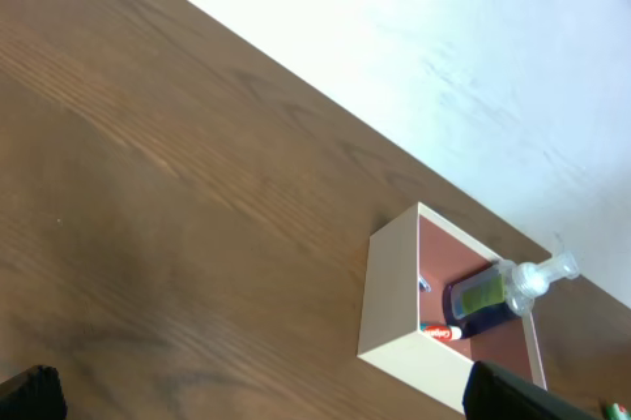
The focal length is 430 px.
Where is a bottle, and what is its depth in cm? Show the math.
Location: (490, 298)
Endpoints: (499, 261), (520, 315)
Span in pixels = sqrt((520 - 499)^2 + (315 - 261)^2) = 58 px
Real span: about 7.0 cm
Distance from the camera = focal length * real span / span in pixels = 430 * 7.0 / 58 = 51.9 cm
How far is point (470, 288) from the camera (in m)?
0.556
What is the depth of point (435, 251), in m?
0.580
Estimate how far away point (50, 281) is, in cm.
35.5
